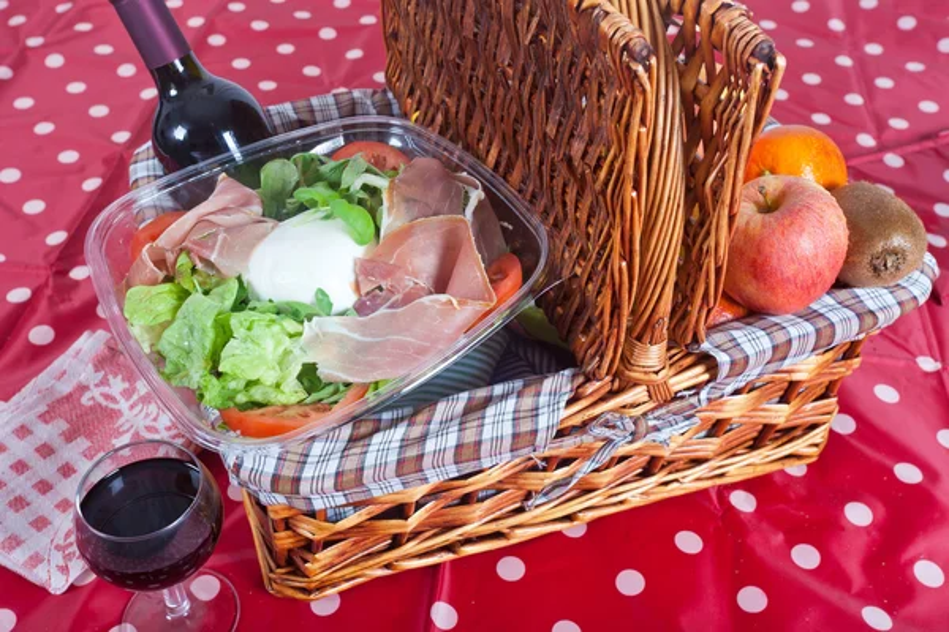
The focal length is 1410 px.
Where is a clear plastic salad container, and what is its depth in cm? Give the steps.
Position in the image: (250, 158)
Edge pixels: (95, 291), (538, 221)
Size in the image = √((538 − 95)² + (291 − 221)²) = 448 px
Real size ≈ 26.2 cm
Distance from the camera = focal length × real size / size in the image = 1410 × 26.2 / 448 = 82.5 cm
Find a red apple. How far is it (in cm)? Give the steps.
Position in the image: (785, 245)
Edge pixels: (764, 312), (804, 179)
Size in the image = √((804 − 764)² + (312 − 179)²) = 139 px
Real size ≈ 7.5 cm
Distance from the camera = focal length × real size / size in the image = 1410 × 7.5 / 139 = 76.1 cm
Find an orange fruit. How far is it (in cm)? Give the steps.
Position in the image: (797, 155)
Edge pixels: (752, 149), (845, 163)
Size in the image = √((845 − 752)² + (163 − 149)²) = 94 px
Real size ≈ 5.7 cm
Distance from the camera = focal length × real size / size in the image = 1410 × 5.7 / 94 = 85.5 cm
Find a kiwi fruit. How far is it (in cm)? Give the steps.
Position in the image: (878, 236)
Edge pixels: (864, 182), (891, 285)
Size in the image = √((891 − 864)² + (285 − 182)²) = 106 px
Real size ≈ 6.0 cm
Distance from the camera = focal length × real size / size in the image = 1410 × 6.0 / 106 = 79.8 cm
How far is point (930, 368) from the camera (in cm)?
90.5
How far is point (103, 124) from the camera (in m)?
1.111
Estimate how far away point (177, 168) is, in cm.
88.8
